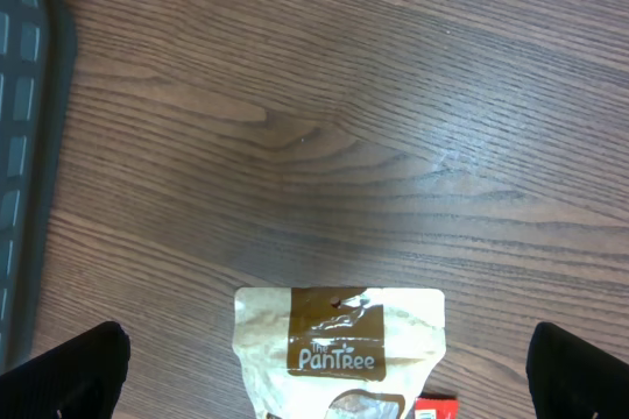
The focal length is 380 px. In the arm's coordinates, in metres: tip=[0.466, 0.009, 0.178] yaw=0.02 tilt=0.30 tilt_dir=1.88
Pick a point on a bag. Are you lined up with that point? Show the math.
Bag: at (339, 348)
Going straight down, the gripper lands at: (343, 215)
Error right in the picture ≈ -0.001 m
Error up in the picture ≈ -0.093 m
Picture right, in the arm's axes = (cos(yaw), sin(yaw)) = (cos(0.02), sin(0.02)) = (1.000, 0.020)
Picture up, in the arm's axes = (-sin(yaw), cos(yaw)) = (-0.020, 1.000)
Move = error right × picture right + error up × picture up = -0.001 × (1.000, 0.020) + (-0.093) × (-0.020, 1.000) = (0.001, -0.093) m
Goal = tip + move = (0.466, 0.009) + (0.001, -0.093) = (0.467, -0.084) m
Distance to move = √(0.001² + (-0.093)²) = 0.093 m
Lined up (within 0.02 m)? 0.093 ≥ 0.02, so no
